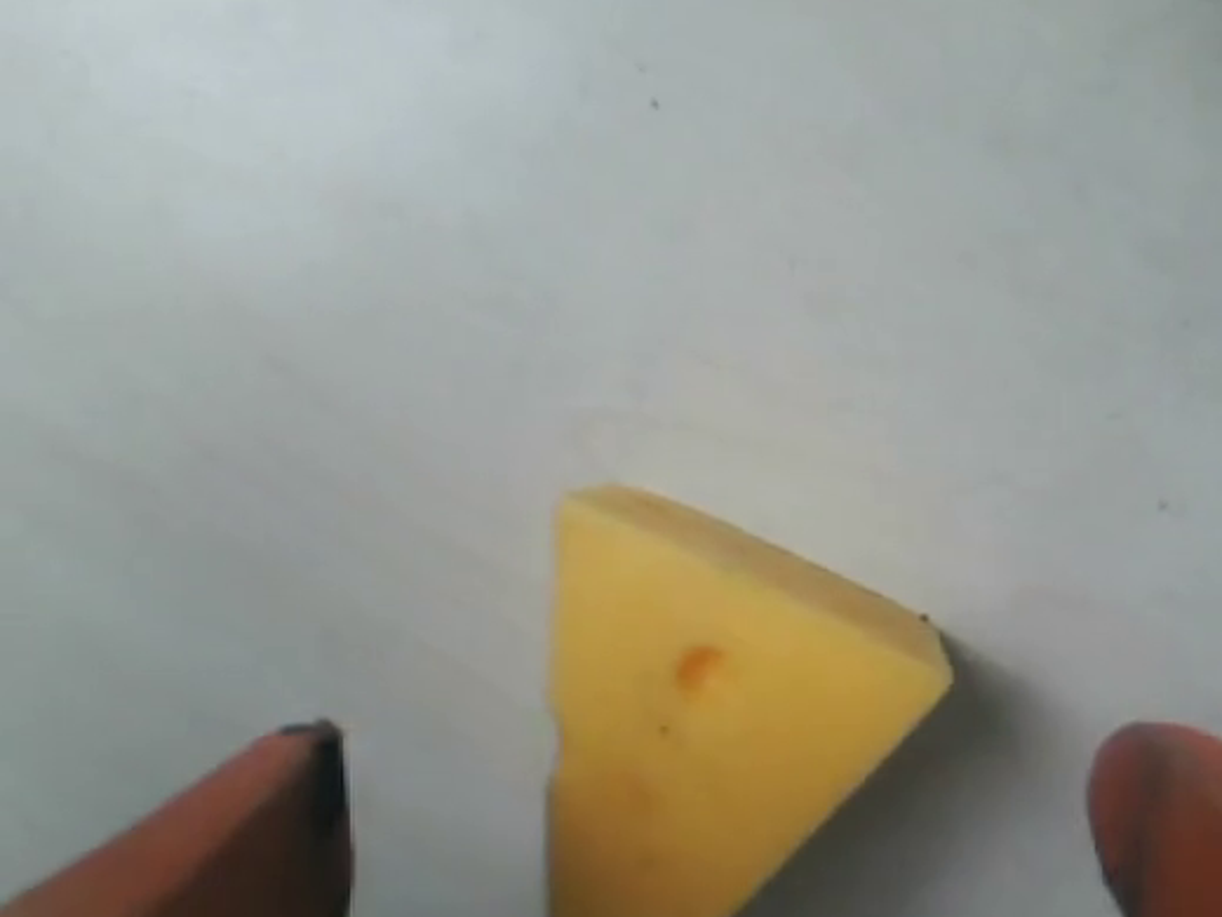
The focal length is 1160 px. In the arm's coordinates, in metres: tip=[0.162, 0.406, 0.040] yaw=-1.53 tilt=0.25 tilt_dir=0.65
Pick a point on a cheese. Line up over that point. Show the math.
Cheese: at (685, 831)
Where the gripper would land: (761, 748)
Gap right in the picture ≈ -0.008 m
Gap up in the picture ≈ -0.011 m
Picture right, in the arm's axes = (cos(yaw), sin(yaw)) = (cos(-1.53), sin(-1.53)) = (0.041, -0.999)
Picture up, in the arm's axes = (-sin(yaw), cos(yaw)) = (0.999, 0.041)
Move = gap right · picture right + gap up · picture up = -0.008 · (0.041, -0.999) + (-0.011) · (0.999, 0.041) = (-0.011, 0.008) m
Target = tip + move = (0.162, 0.406) + (-0.011, 0.008) = (0.151, 0.414) m
Distance to move = √((-0.011)² + 0.008²) = 0.014 m
Lined up already (within 0.02 m)? 0.014 < 0.02, so yes
